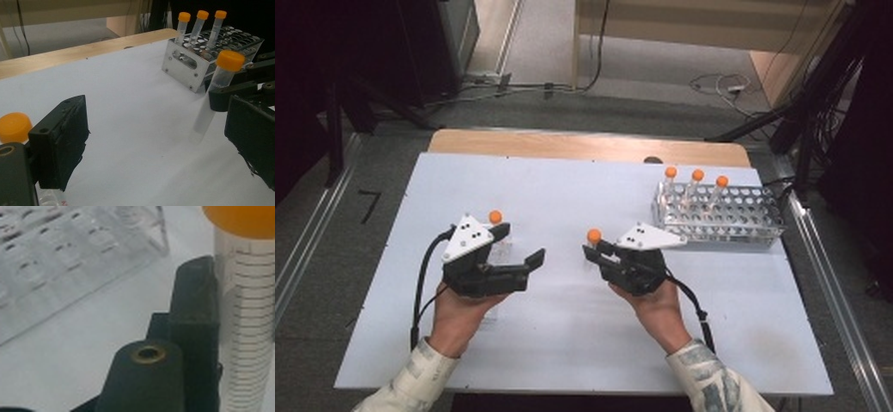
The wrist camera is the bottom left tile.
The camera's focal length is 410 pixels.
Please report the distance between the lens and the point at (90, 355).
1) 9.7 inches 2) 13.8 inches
1
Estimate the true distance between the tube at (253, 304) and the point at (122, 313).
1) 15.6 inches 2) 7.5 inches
2
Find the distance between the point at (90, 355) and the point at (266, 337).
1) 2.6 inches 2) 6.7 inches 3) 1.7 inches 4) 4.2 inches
2
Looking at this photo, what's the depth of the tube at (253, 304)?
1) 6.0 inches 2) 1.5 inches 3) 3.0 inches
3
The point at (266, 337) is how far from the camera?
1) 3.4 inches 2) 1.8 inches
1
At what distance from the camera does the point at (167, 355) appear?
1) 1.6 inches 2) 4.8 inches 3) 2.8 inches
3
